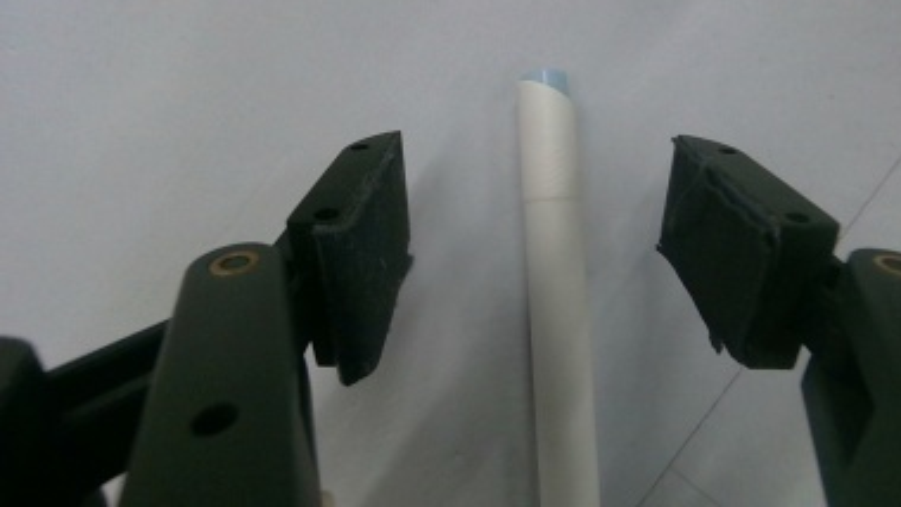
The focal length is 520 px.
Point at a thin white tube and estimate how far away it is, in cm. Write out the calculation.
Pixel: (558, 294)
Edges: (526, 292), (587, 289)
Span in the image = √((587 − 526)² + (292 − 289)²) = 61 px
Real span ≈ 1.3 cm
Depth = focal length × real span / span in the image = 520 × 1.3 / 61 = 11.1 cm
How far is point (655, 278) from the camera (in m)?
0.117
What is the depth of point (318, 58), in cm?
12.0
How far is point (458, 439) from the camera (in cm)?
11.6
